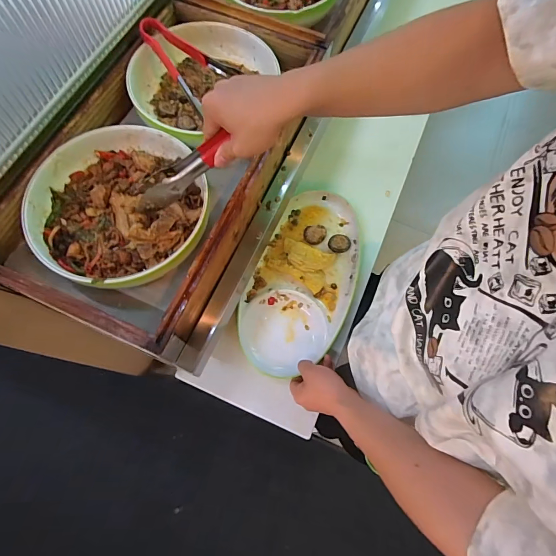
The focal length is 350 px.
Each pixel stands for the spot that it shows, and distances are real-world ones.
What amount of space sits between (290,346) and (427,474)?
0.954 feet

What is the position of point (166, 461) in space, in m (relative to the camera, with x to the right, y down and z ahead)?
(-0.397, 0.653, 1.237)

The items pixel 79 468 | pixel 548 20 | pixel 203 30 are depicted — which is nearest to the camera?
pixel 548 20

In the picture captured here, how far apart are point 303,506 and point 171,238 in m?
1.291

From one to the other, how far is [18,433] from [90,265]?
38.33 inches

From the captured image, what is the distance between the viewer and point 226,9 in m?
0.603

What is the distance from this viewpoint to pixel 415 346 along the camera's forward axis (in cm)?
36.6

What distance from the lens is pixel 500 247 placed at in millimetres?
271

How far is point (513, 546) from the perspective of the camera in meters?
0.254

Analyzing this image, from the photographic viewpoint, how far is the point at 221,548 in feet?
3.941

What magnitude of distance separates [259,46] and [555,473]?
67.4 cm

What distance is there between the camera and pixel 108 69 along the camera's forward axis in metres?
0.545

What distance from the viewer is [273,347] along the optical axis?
0.609 m

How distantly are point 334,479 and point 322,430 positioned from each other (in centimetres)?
109.5

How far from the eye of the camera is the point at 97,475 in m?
1.133

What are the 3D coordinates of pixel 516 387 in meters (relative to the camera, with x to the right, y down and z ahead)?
(0.142, 0.065, 0.207)

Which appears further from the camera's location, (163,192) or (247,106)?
(163,192)

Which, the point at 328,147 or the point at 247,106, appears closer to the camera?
the point at 247,106

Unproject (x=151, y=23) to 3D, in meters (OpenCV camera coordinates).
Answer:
(-0.204, -0.410, 0.558)

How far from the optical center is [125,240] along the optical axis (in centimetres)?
49.3

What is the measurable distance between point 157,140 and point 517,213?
47.2 cm

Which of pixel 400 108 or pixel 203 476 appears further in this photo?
pixel 203 476

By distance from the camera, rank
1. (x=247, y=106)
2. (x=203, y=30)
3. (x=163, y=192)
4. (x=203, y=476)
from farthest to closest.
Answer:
(x=203, y=476), (x=203, y=30), (x=163, y=192), (x=247, y=106)
